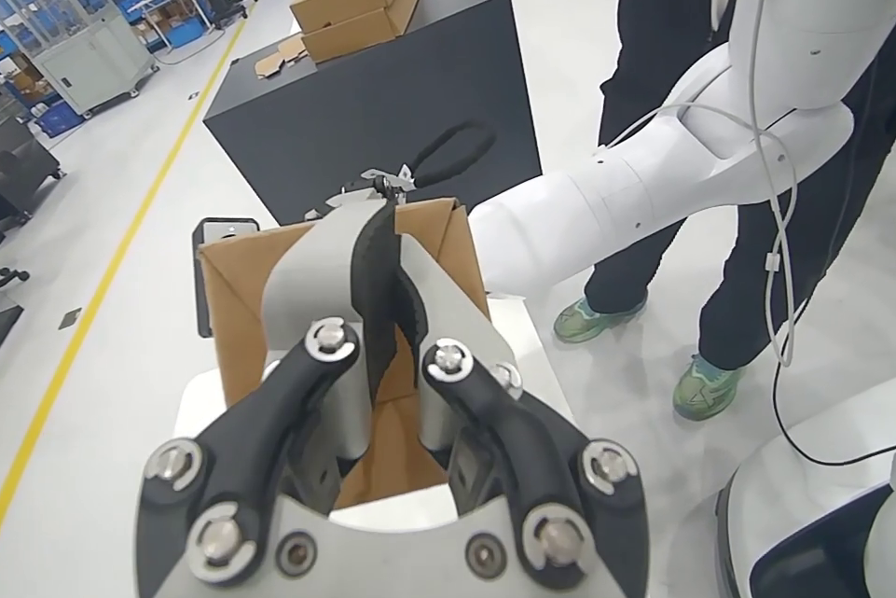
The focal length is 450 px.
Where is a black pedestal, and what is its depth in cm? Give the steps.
Location: (301, 132)
Edge pixels: (247, 180), (521, 60)
Apparent span = √((521 - 247)² + (180 - 60)²) = 299 px
True span ≈ 70.5 cm
Distance from the camera = focal length · true span / apparent span = 450 · 70.5 / 299 = 106.1 cm
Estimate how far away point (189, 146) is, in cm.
331.9
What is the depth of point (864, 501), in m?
0.589
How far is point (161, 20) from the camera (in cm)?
534.5
